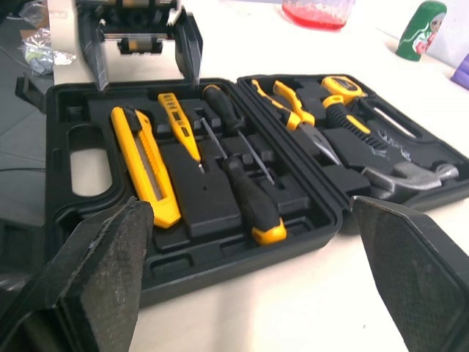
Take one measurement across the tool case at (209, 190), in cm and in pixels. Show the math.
Actual size: about 24.6 cm
Endpoints: (46, 198), (369, 183)
Size in the image = sqrt((369 - 46)^2 + (198 - 183)^2) = 323 px
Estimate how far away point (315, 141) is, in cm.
28.1
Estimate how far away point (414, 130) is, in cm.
33.3
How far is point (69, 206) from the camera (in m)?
0.179
